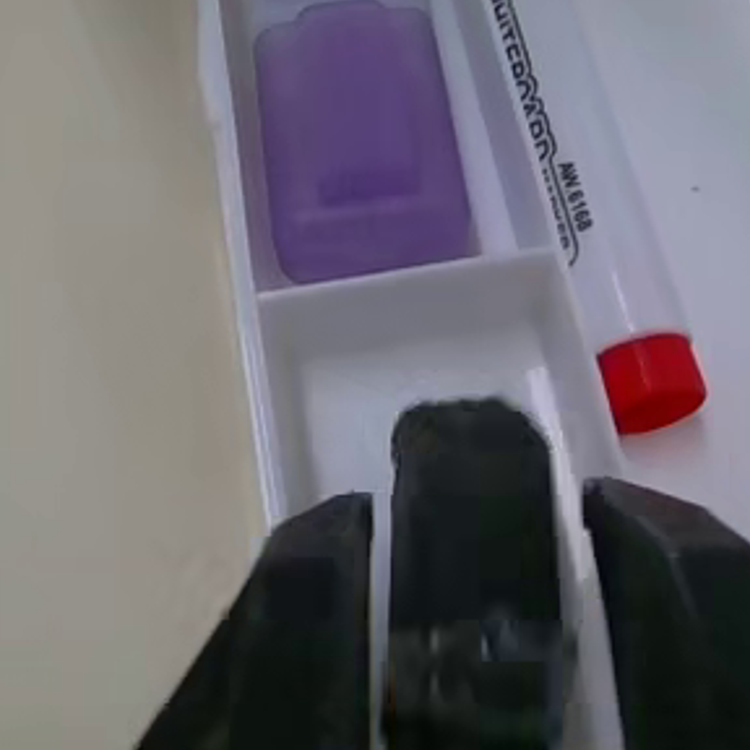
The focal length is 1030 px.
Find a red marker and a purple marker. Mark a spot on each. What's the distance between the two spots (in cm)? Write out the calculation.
Red marker: at (636, 332), depth ≈ 12.3 cm
Purple marker: at (363, 175), depth ≈ 13.1 cm
Offset across the image ≈ 3.9 cm
Depth offset = 13.1 − 12.3 = 0.8 cm
Straight-line distance = √(offset across the image² + depth offset²) = √(3.9² + 0.8²) = 4.0 cm
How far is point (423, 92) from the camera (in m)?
0.14
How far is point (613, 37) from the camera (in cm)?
15.3
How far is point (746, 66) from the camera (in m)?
0.15
